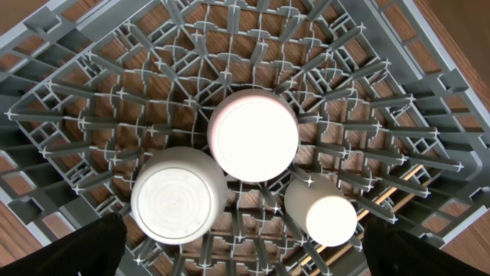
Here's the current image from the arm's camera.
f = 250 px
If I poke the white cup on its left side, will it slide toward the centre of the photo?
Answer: No
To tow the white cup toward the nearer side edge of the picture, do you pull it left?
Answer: No
